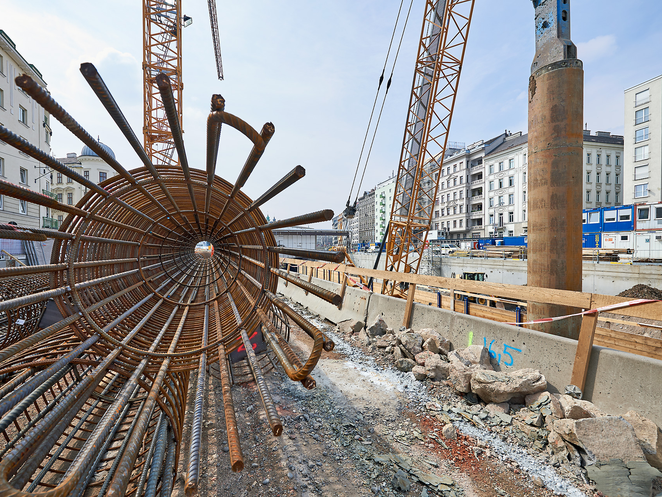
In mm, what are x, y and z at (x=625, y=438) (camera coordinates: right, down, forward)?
(2967, 1920, 3379)

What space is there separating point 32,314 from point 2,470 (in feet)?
22.1

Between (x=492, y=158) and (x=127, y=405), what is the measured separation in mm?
61085

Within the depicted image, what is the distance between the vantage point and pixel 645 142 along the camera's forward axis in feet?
135

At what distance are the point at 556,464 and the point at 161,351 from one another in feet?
14.8

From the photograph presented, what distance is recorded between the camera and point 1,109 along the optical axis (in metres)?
20.9

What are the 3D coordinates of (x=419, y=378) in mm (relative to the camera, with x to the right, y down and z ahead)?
(1512, 2253, 5626)

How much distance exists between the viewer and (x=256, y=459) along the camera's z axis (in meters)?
3.60

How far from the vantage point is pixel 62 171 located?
7.67ft

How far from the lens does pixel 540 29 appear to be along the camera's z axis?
5.81 meters

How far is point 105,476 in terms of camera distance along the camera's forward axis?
10.5 feet

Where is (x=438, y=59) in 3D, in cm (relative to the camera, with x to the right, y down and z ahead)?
(473, -836, 1450)

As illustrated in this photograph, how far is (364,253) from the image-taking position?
44556mm

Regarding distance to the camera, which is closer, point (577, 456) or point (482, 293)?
point (577, 456)

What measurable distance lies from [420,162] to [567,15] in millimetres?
10202

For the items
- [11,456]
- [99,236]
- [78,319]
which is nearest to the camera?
[11,456]

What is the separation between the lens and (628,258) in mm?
22316

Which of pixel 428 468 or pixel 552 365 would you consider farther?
pixel 552 365

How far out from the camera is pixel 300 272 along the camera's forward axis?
865 inches

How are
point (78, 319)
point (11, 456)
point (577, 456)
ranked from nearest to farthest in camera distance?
point (11, 456), point (78, 319), point (577, 456)

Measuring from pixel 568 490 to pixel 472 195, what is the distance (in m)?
62.7

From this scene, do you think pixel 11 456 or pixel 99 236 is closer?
pixel 11 456

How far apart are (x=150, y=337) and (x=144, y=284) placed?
5.03 ft
